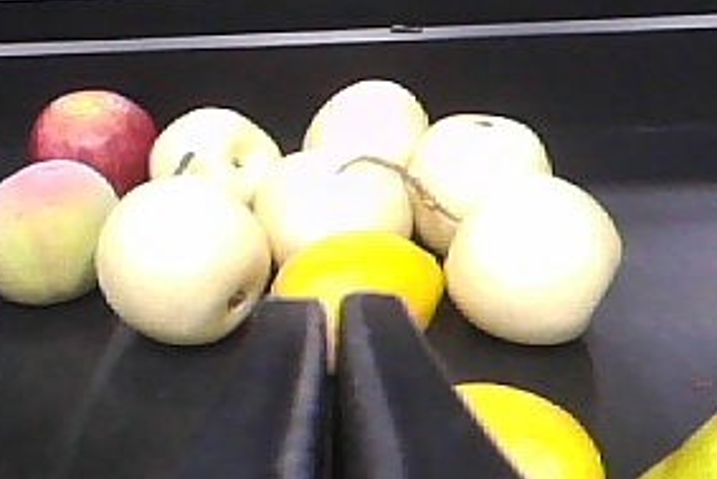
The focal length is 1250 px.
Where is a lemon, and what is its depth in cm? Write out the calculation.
Location: (358, 269)
Edge pixels: (277, 294), (443, 271)
Apparent size = √((443 − 277)² + (294 − 271)²) = 168 px
Physical size ≈ 8.0 cm
Distance = focal length × physical size ÷ apparent size = 1250 × 8.0 ÷ 168 = 59.5 cm
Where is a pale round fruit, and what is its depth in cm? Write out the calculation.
Location: (181, 257)
Edge pixels: (122, 319), (240, 201)
Apparent size = √((240 − 122)² + (319 − 201)²) = 167 px
Physical size ≈ 8.0 cm
Distance = focal length × physical size ÷ apparent size = 1250 × 8.0 ÷ 167 = 59.9 cm
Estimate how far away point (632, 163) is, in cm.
77.8
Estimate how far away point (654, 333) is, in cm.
60.7
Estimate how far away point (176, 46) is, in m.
0.829
